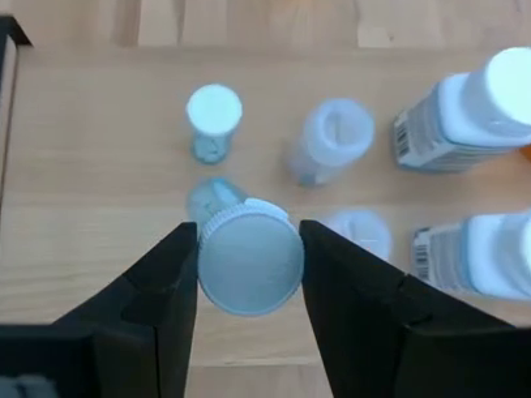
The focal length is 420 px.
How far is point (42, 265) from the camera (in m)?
0.24
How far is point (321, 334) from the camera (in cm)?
8.8
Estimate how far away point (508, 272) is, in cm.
17.6
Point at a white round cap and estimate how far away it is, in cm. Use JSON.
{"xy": [251, 252], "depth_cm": 9.7}
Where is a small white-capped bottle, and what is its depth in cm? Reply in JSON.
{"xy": [485, 112], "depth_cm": 19.0}
